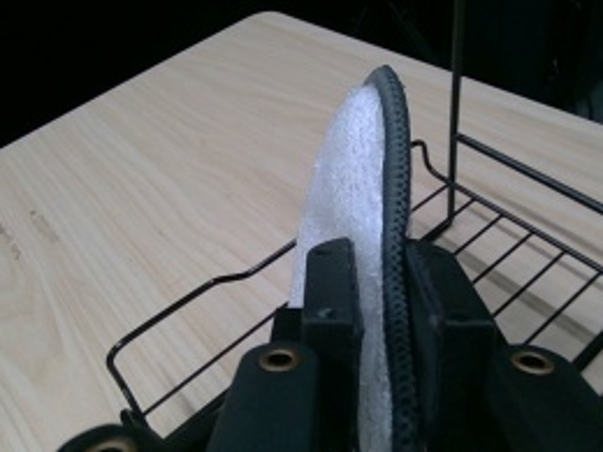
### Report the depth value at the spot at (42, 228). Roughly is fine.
Around 371mm

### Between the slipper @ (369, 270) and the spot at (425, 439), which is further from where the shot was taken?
The slipper @ (369, 270)

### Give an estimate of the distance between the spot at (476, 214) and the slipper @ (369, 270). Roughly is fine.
Around 218mm

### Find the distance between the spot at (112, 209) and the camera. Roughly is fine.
Around 368mm

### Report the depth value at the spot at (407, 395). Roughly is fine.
Around 78mm

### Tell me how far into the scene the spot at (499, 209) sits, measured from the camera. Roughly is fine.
Around 246mm

